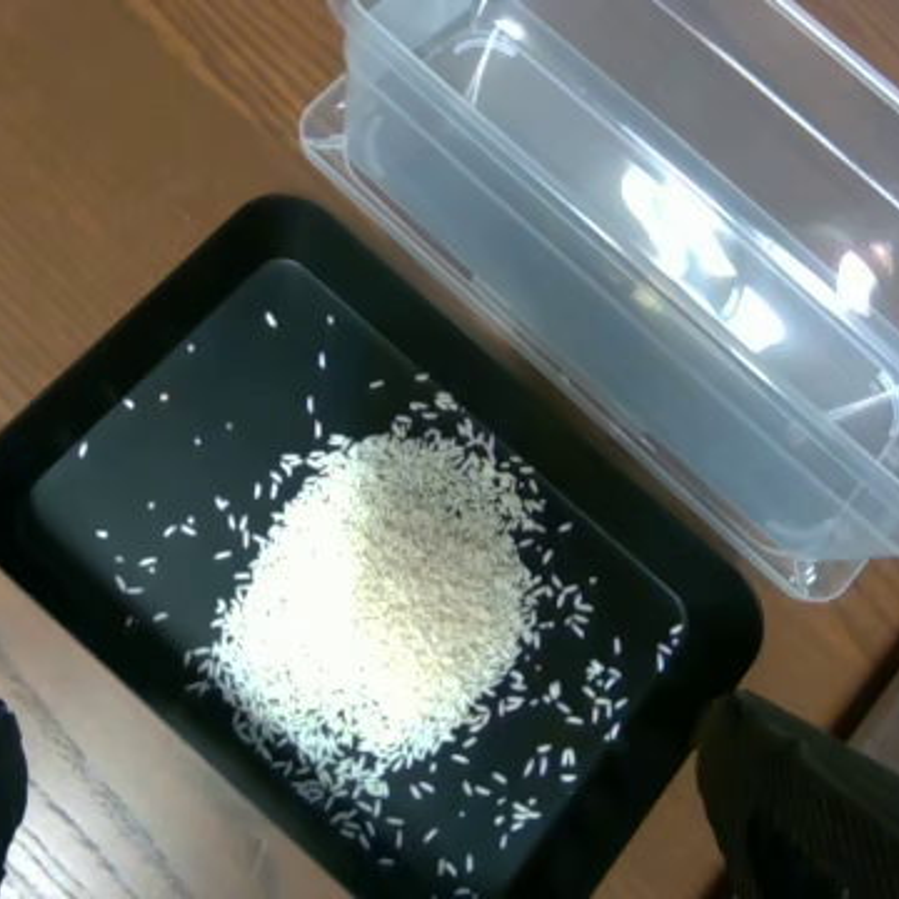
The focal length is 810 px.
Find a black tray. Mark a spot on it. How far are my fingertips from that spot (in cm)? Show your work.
Where the fingertips would meet: pixel (347, 738), depth ≈ 9.5 cm
Black tray: pixel (186, 450), depth ≈ 34.1 cm
Forward = object depth - fingertip depth = 34.1 - 9.5 = 24.6 cm
Right of the fingertips ≈ -7.0 cm
Down from the fingertips ≈ -3.4 cm
Straight-line distance = sqrt(forward^2 + right^2 + down^2) = sqrt(24.6^2 + (-7.0)^2 + (-3.4)^2) = 25.8 cm
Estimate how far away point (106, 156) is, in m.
0.37
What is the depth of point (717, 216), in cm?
39.5
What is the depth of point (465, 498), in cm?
35.1
